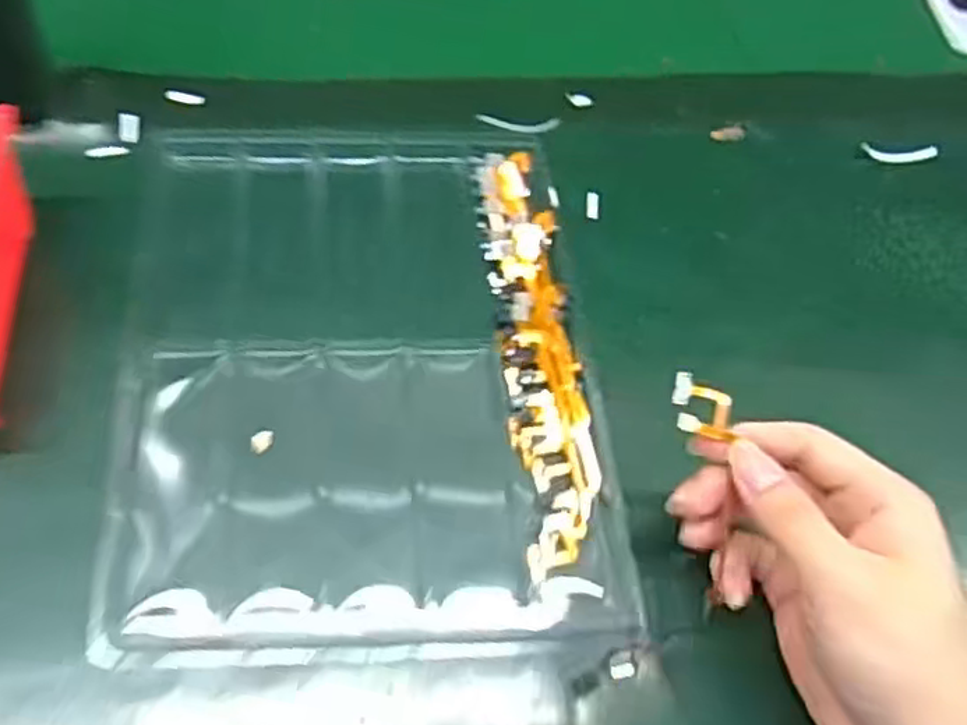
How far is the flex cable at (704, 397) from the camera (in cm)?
33.2
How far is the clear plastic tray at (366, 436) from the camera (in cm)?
39.9
